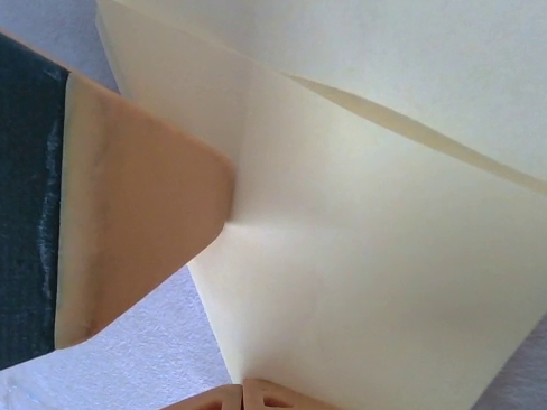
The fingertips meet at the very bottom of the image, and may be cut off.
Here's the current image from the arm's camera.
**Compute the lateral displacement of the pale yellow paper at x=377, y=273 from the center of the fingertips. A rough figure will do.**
2 cm to the right

